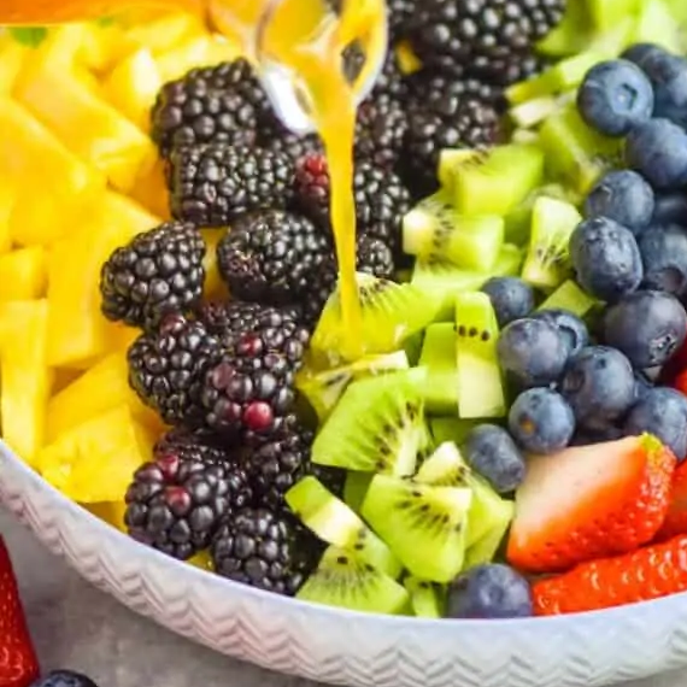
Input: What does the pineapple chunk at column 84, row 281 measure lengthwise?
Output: 0.035 m
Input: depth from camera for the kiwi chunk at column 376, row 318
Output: 0.515 m
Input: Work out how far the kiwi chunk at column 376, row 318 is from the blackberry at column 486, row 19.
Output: 0.084 m
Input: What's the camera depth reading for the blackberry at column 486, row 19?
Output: 0.567 m
